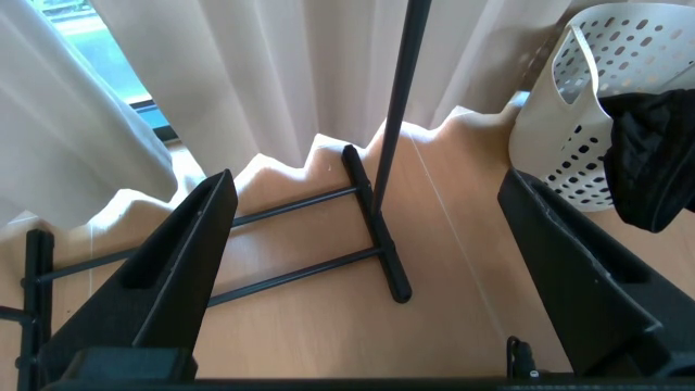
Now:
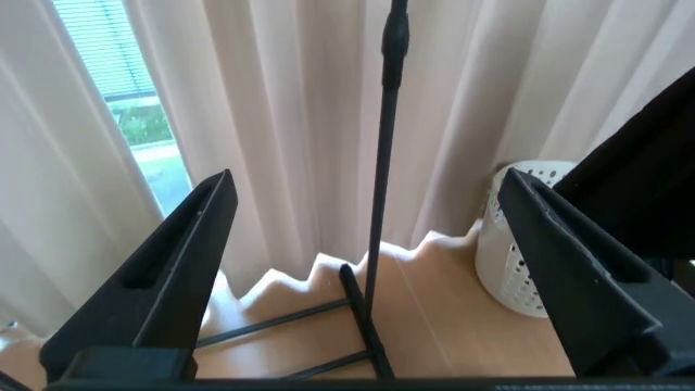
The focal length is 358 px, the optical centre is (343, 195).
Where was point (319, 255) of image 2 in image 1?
[317, 137]
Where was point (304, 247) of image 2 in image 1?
[297, 123]
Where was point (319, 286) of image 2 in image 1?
[318, 171]
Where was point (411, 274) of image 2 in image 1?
[429, 159]
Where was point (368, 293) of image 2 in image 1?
[379, 188]
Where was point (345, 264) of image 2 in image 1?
[349, 146]
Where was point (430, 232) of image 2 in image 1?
[457, 108]
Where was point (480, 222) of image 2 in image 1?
[523, 94]
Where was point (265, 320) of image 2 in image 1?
[255, 212]
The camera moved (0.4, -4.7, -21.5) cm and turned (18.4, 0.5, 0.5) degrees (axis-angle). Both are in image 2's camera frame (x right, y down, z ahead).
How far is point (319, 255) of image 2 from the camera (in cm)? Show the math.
In image 1: (317, 137)
Lens distortion: small
Corrected for the turn = (317, 137) rotated by (-18.4, -0.5, -0.5) degrees = (314, 253)
Shift in x = 314 - 319 = -5 px, too small to triangulate
Depth ≈ 113.3 cm
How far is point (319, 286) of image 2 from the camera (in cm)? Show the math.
In image 1: (318, 171)
Lens distortion: small
Corrected for the turn = (318, 171) rotated by (-18.4, -0.5, -0.5) degrees = (314, 288)
Shift in x = 314 - 319 = -5 px, too small to triangulate
Depth ≈ 110.1 cm
